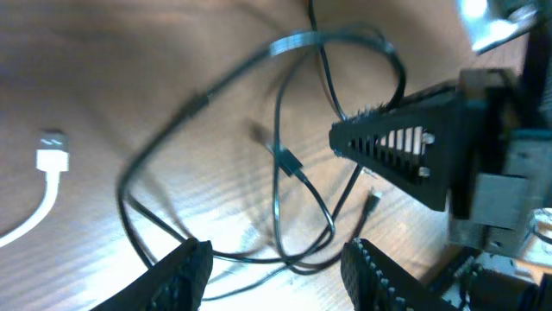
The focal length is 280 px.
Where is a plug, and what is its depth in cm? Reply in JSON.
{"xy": [53, 155], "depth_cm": 19.3}
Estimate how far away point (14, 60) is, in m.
0.19
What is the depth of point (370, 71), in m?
0.34
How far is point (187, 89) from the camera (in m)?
0.24
